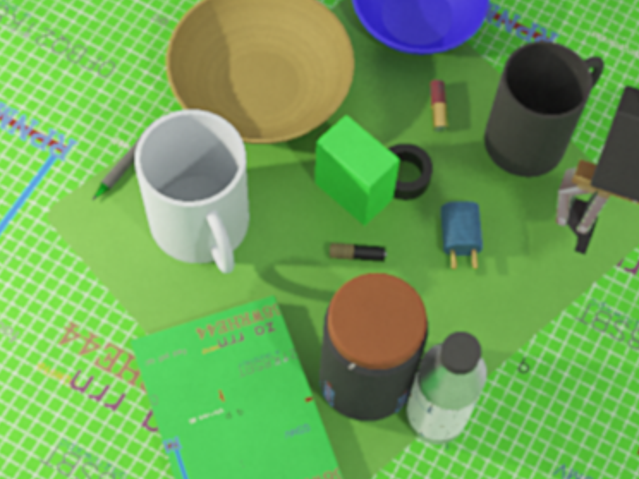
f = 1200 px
Along the camera's viewing axis, the point at <174, 292> is 1062 mm out.
Of the point at <158, 227> and the point at <552, 4>, the more distant from the viewpoint is the point at <552, 4>.
The distance from the bowl at <261, 60> to the point at <174, 292> is 250 mm.
From the look of it, the bowl at <261, 60> is 1162 mm from the camera.
The Euclidean distance from the book at <239, 423> to the plug at <461, 230> measures 261 mm.
